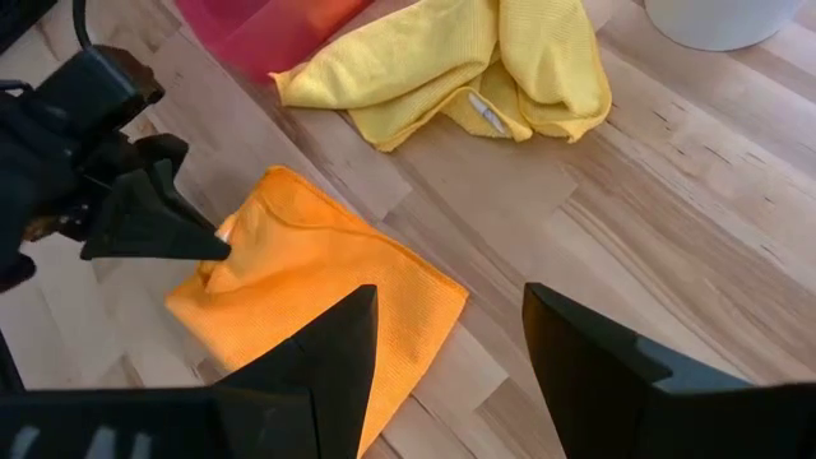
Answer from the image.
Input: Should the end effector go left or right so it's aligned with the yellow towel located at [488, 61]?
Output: Right
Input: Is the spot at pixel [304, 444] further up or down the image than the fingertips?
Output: Down
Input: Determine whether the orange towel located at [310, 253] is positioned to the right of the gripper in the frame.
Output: No
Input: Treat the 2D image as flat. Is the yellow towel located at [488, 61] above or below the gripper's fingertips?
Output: Above
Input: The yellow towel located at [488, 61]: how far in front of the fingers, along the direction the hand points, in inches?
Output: 8.5 in
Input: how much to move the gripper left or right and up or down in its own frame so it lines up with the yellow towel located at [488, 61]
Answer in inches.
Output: Right 1.6 in, then up 2.6 in
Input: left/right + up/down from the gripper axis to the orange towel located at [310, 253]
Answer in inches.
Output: Left 3.6 in, then down 2.8 in
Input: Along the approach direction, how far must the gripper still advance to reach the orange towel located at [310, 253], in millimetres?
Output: 194 mm
